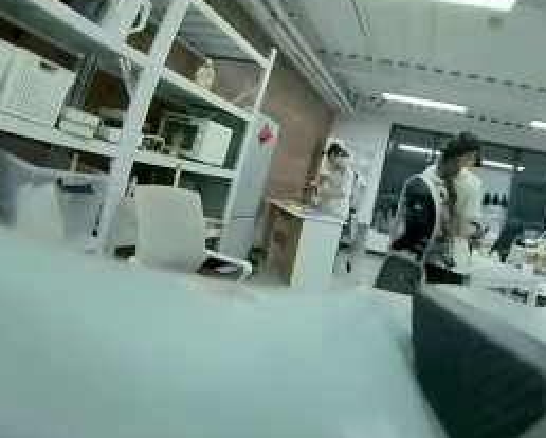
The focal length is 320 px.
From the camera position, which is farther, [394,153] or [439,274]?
[394,153]

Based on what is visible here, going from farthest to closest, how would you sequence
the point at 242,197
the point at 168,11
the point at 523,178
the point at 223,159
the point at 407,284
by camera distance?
the point at 523,178 > the point at 242,197 > the point at 223,159 > the point at 407,284 > the point at 168,11

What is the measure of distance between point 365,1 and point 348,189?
6.875ft

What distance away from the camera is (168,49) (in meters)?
1.48

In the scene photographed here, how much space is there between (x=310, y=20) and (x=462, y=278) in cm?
320.8

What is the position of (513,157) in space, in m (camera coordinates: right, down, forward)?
(3.584, -0.790, 3.877)

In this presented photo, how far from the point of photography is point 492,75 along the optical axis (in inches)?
116.64

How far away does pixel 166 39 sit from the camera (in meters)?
1.44

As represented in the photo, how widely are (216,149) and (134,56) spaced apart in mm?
881

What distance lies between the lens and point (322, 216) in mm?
3438

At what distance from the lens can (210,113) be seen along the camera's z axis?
2.47m

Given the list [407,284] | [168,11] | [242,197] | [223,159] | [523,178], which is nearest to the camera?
[168,11]

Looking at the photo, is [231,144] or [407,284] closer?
[407,284]

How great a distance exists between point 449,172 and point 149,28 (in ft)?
7.03

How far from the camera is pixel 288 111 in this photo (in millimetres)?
4163

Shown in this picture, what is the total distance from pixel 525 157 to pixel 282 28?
3994mm

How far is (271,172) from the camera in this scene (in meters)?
4.25

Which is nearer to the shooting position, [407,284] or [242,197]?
[407,284]

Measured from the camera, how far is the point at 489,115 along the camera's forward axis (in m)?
3.73

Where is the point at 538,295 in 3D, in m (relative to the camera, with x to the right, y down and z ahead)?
(1.715, 0.638, 1.721)

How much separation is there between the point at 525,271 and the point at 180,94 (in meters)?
2.51

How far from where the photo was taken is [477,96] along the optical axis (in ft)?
11.21

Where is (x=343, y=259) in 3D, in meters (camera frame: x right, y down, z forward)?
(0.975, 0.593, 4.595)
